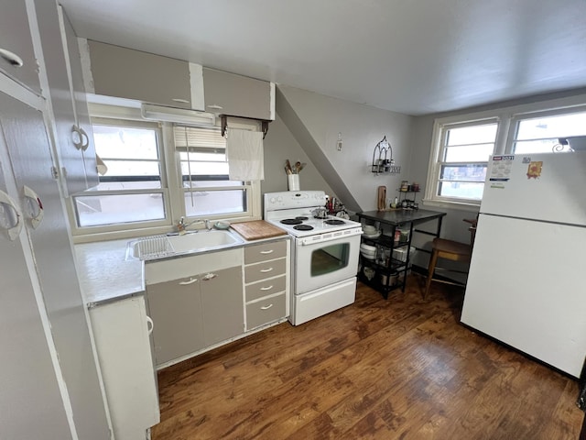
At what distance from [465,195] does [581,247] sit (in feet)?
4.97

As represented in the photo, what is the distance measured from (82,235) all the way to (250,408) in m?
1.78

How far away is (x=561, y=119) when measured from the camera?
2.28 meters

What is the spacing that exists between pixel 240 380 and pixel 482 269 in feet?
7.36

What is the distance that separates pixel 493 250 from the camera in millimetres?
2004

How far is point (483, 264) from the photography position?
2066 mm

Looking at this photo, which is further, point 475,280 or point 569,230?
point 475,280

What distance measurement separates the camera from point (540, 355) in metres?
1.83

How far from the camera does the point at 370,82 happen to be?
6.71 ft

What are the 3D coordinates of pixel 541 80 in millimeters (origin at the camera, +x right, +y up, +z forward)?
(2039, 1145, 1896)

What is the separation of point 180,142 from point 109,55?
0.70 metres

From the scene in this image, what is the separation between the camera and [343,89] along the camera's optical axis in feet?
7.39

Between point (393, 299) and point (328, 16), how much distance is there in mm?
2713

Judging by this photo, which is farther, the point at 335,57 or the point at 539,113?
the point at 539,113

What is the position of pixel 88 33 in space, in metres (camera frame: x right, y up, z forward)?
(-1.21, 1.10, 1.37)

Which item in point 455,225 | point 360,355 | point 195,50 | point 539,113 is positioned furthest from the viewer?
point 455,225

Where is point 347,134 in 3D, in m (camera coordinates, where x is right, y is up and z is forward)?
(0.64, 1.00, 2.69)

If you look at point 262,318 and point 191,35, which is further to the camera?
point 262,318

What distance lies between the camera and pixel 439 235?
3.17 m

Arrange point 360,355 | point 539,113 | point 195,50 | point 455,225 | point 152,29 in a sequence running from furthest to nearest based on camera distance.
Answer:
point 455,225 → point 539,113 → point 360,355 → point 195,50 → point 152,29

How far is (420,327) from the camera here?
227 cm

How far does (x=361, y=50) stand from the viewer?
59.6 inches

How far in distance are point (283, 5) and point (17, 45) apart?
3.38ft
